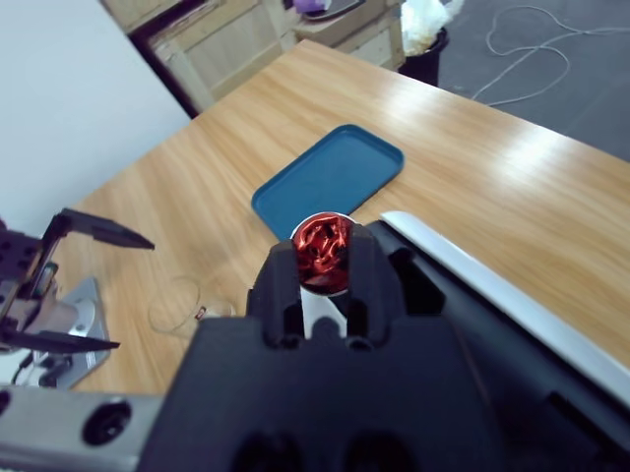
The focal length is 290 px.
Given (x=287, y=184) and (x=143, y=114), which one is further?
(x=143, y=114)

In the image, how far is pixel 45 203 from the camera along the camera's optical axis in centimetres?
71.2

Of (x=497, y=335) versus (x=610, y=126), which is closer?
(x=497, y=335)

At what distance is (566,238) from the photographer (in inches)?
13.05

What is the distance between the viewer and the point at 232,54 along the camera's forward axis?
3.054 ft

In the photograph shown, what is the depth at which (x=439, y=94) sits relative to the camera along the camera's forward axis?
20.35 inches

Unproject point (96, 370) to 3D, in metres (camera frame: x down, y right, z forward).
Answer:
(0.187, -0.351, 0.447)

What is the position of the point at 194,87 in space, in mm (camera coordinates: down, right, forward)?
(-516, -409, 922)

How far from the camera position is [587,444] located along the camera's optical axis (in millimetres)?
87

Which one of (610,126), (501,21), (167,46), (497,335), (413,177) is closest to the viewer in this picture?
(497,335)

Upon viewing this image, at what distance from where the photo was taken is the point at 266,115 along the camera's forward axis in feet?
2.185

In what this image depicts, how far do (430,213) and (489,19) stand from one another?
232.1 centimetres

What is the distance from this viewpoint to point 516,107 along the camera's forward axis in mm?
1441

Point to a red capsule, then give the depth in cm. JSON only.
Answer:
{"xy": [323, 245], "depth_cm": 11.8}

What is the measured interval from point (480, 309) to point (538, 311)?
2.6cm

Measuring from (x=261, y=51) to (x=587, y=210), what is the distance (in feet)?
3.376

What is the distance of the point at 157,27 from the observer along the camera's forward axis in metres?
0.780

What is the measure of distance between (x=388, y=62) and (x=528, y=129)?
106.6cm
